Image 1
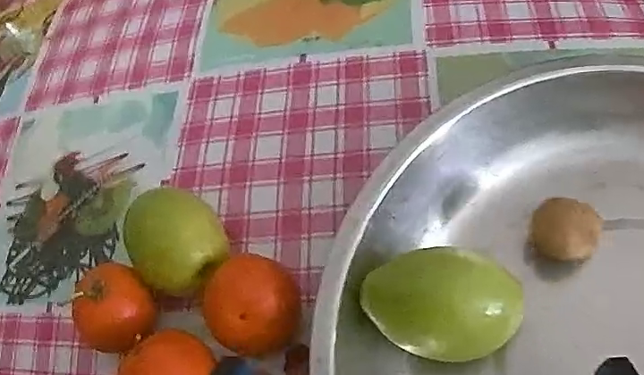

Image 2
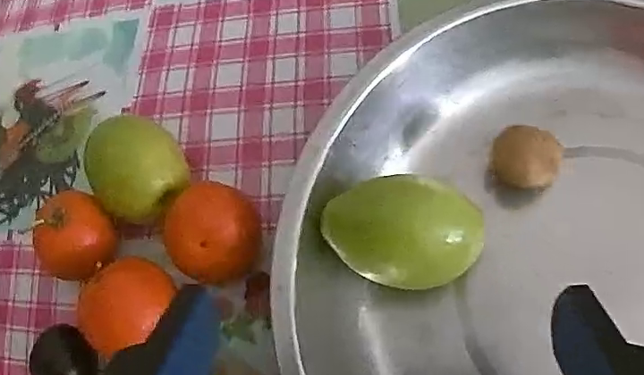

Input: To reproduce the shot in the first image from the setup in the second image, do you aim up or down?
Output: up
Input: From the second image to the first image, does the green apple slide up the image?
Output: no
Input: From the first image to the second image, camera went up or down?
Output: down
